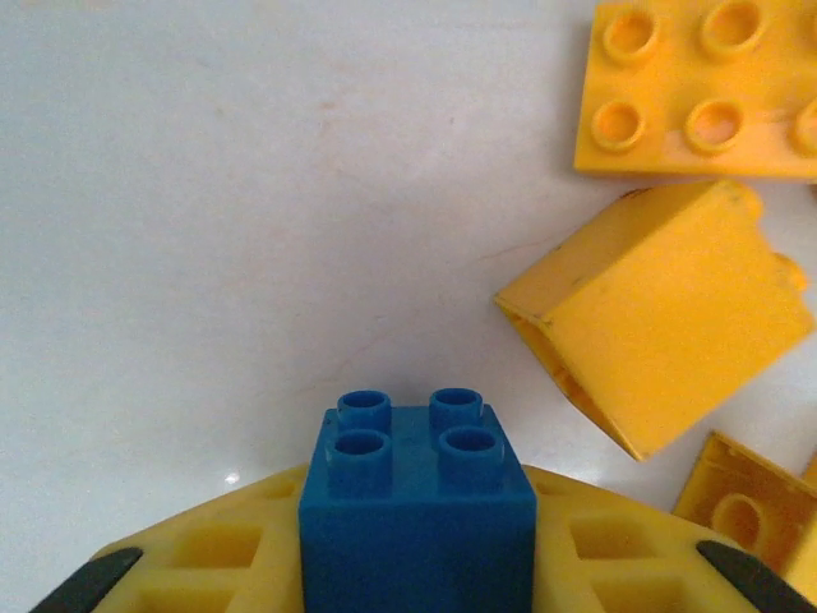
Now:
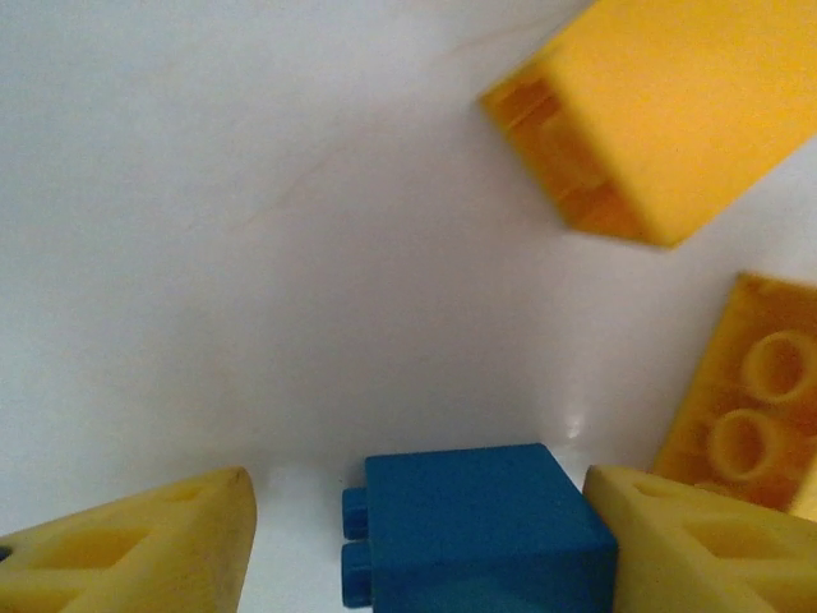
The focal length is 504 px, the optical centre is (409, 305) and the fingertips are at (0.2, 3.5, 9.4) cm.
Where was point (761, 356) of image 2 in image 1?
[726, 510]
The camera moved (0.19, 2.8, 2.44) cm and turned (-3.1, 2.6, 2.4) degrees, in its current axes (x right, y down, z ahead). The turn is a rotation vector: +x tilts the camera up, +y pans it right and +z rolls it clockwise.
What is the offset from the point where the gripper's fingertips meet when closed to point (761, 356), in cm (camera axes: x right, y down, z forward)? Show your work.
Same point in image 1: (726, 510)
Lens distortion: small
With the camera's turn undone = (726, 510) rotated by (3.1, -2.6, -2.4) degrees = (697, 462)
Disparity in y = 462 - 356 = 106 px
Pixels from centre = 462 - 305 = 157 px
Depth = (focal length * move down - pixels from centre * move ahead) / disparity = (504 * 2.8 - 157 * 2.44) / 106 = (1411.2 - 383.08) / 106 = 1028.12 / 106 = 9.7 cm
Right of the camera = (x - centre x) * depth / focal length = (761 - 409) * 9.7 / 504 = 6.8 cm
Down from the camera = (y - centre y) * depth / focal length = (356 - 305) * 9.7 / 504 = 1.0 cm
Offset = (right, down, depth) - fingertips = (6.8, 1.0, 9.7) - (0.2, 3.5, 9.4) = (6.6, -2.5, 0.3) cm
Would the fingertips close on that exact spot? no
